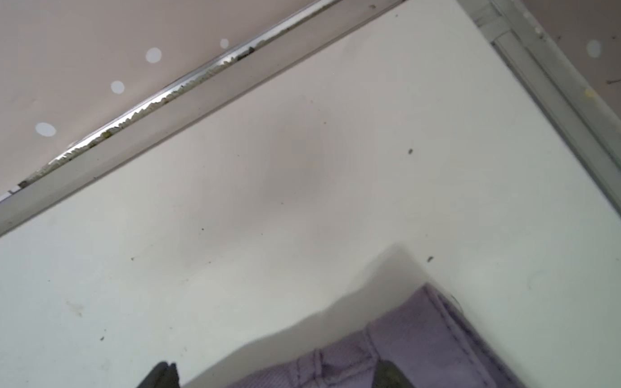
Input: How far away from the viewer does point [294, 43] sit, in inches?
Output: 7.6 in.
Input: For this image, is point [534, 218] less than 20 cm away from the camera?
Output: Yes.
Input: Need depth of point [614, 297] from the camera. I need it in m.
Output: 0.144 m.
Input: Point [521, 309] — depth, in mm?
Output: 144 mm.
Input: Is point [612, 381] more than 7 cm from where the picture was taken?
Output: Yes.
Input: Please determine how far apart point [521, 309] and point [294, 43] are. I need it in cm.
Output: 17.7 cm.
